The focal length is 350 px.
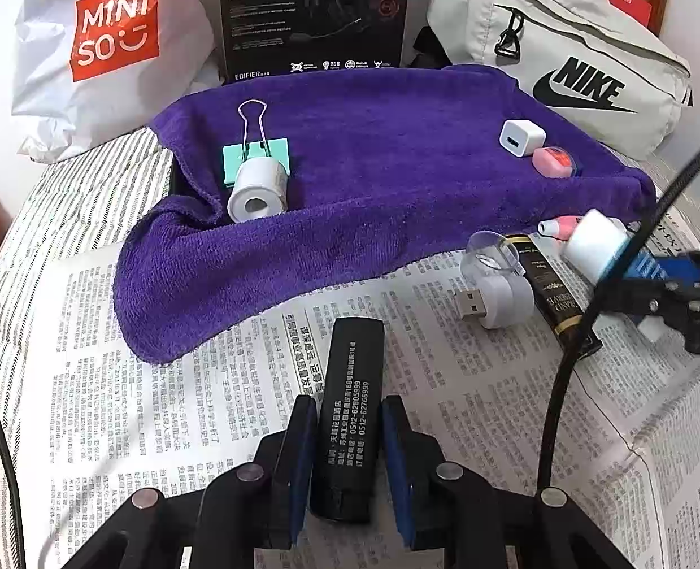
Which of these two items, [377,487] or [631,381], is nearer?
[377,487]

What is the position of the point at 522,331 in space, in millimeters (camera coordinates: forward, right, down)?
(149, 82, 21)

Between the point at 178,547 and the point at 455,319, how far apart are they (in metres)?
0.138

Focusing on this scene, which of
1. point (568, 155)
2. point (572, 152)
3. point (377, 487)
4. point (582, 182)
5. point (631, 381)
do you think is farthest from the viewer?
point (572, 152)

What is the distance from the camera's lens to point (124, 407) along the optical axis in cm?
11.5

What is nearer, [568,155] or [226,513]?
[226,513]

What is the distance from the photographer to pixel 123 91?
23.7 centimetres

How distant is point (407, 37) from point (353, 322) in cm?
48.4

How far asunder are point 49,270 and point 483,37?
460mm

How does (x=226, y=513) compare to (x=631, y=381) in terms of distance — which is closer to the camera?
(x=226, y=513)

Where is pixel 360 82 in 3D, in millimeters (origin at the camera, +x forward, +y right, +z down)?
(284, 10, -189)

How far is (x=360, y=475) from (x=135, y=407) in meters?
0.095

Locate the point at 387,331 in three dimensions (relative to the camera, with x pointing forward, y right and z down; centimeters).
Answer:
(14.8, 1.6, 2.0)

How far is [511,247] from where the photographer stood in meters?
0.167

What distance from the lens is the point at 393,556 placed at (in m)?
0.086

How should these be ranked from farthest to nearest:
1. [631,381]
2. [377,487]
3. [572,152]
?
[572,152] > [631,381] > [377,487]

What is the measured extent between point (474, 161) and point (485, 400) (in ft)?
0.601

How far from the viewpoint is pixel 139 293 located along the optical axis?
0.121 meters

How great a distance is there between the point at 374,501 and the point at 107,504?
0.102 metres

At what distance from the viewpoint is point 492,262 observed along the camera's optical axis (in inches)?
6.30

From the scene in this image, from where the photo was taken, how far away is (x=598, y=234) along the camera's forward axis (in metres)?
0.149

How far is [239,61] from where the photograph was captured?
32.0 cm

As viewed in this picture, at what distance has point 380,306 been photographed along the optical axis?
6.14 inches
